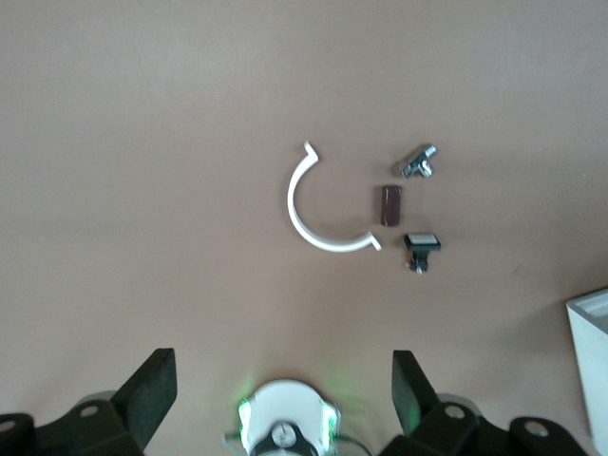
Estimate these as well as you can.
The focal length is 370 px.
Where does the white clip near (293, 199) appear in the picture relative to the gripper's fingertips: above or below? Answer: The white clip near (293, 199) appears above the gripper's fingertips in the picture.
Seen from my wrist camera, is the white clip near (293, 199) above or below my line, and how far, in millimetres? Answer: Jog 77 mm up.
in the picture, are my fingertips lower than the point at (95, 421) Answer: No.
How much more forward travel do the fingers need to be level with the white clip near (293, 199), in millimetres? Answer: Approximately 422 mm.
